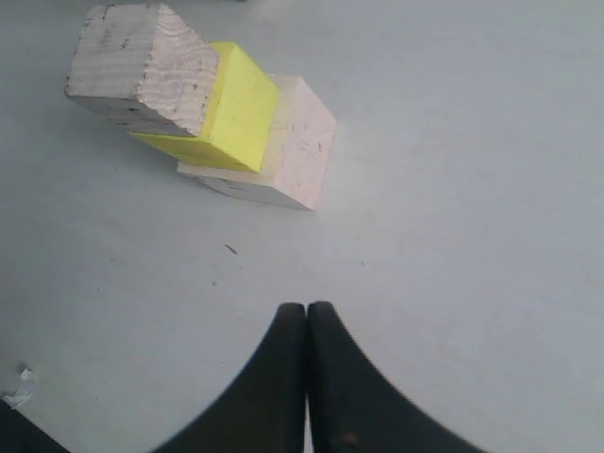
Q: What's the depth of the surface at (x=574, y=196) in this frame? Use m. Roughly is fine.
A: 0.30
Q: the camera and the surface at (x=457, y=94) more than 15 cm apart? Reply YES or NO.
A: YES
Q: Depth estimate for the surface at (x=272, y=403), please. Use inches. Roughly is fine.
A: 3
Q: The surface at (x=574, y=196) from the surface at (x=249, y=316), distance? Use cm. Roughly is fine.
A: 25
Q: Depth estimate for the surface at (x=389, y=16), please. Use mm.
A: 381
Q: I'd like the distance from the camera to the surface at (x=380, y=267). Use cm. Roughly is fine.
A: 34
